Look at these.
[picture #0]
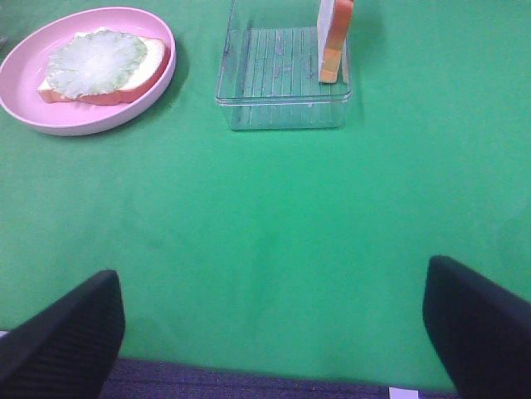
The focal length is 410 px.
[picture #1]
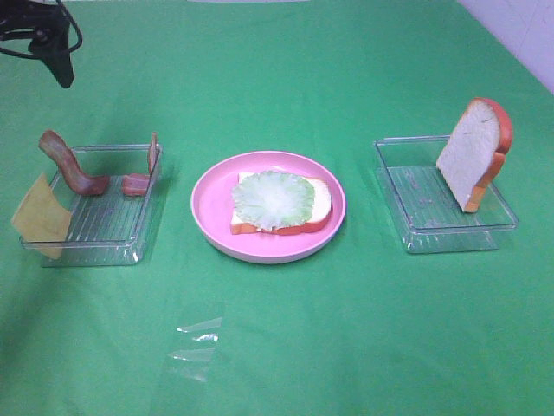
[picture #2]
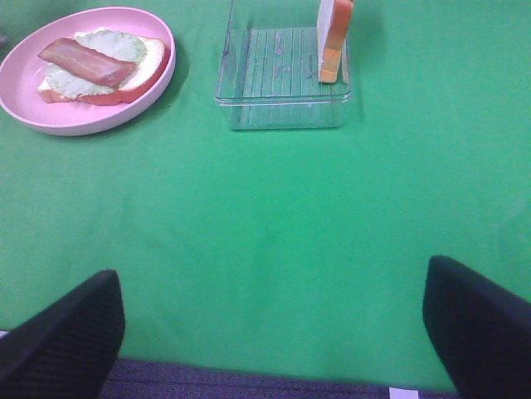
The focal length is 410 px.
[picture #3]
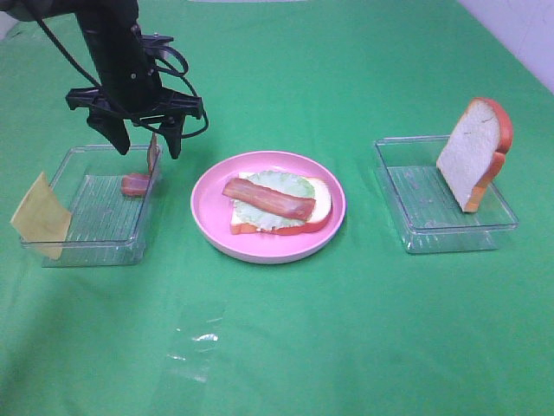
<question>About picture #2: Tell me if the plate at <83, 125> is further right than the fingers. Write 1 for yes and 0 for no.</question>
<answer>0</answer>
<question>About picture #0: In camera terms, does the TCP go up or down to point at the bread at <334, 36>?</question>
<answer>up</answer>
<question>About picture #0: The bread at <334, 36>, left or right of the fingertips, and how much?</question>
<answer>2.9 inches right</answer>
